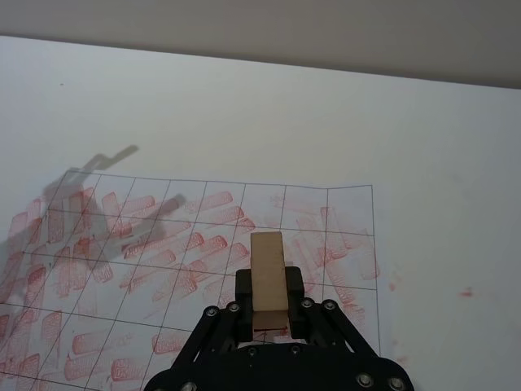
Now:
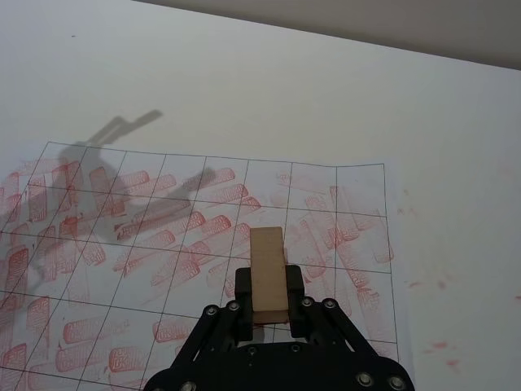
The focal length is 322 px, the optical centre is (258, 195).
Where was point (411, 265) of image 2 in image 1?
[397, 282]
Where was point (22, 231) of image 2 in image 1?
[41, 252]
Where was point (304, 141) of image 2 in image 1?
[297, 165]
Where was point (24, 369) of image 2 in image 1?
[36, 377]
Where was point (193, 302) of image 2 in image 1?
[189, 317]
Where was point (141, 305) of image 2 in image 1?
[142, 319]
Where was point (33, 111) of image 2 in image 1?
[55, 143]
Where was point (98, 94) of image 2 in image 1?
[112, 127]
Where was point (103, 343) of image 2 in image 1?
[107, 354]
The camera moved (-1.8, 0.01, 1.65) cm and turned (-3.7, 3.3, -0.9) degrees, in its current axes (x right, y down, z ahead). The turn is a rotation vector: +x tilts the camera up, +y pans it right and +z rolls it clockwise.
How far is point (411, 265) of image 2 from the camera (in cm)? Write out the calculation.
Match in image 1: (397, 282)
Lens distortion: small
With the camera's turn undone = (397, 282) rotated by (3.7, -3.3, 0.9) degrees = (372, 260)
Disparity in x = 372 - 411 = -39 px
Pixels from centre = 372 - 258 = 114 px
Depth = (focal length * move right - pixels from centre * move ahead) / disparity = (322 * (-1.8) - 114 * 1.65) / (-39) = (-579.6 - 188.1) / (-39) = -767.7 / (-39) = 19.7 cm
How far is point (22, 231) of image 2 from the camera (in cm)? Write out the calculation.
Match in image 1: (41, 252)
Lens distortion: small
With the camera's turn undone = (41, 252) rotated by (3.7, -3.3, 0.9) degrees = (14, 229)
Disparity in x = 14 - 22 = -8 px, too small to triangulate
Depth by eye ~ 21.7 cm
